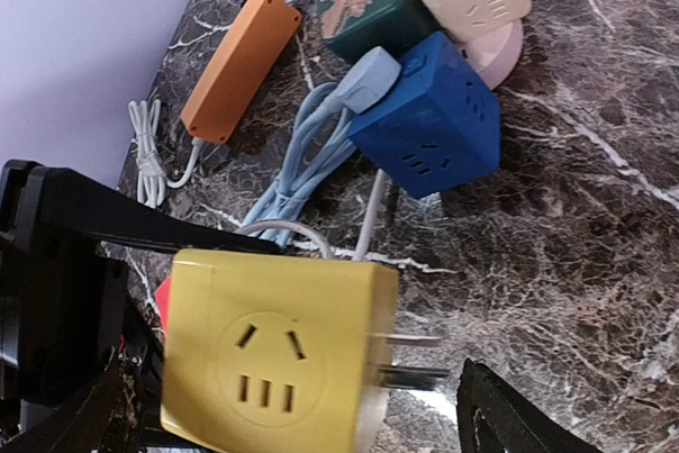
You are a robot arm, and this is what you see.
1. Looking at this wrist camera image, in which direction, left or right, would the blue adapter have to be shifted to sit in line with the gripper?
left
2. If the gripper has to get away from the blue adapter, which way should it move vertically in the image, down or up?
down
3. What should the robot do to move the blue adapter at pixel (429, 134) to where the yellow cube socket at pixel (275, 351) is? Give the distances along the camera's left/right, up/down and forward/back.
6.6cm left / 6.7cm down / 8.5cm back
